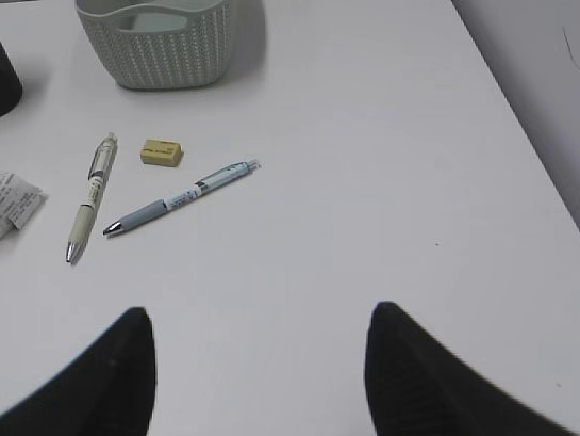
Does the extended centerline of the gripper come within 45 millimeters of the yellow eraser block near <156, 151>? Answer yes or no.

no

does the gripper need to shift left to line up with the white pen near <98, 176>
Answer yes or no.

yes

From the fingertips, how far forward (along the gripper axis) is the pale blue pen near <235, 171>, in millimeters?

334 millimeters

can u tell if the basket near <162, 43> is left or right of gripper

left

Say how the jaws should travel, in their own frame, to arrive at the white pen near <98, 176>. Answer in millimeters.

left 135 millimeters, down 68 millimeters, forward 338 millimeters

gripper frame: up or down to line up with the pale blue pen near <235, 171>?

down

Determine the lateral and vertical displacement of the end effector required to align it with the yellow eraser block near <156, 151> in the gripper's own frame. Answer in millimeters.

left 86 millimeters, down 51 millimeters

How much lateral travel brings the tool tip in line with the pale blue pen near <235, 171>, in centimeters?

left 1.6 centimeters

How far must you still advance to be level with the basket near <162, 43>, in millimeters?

412 millimeters

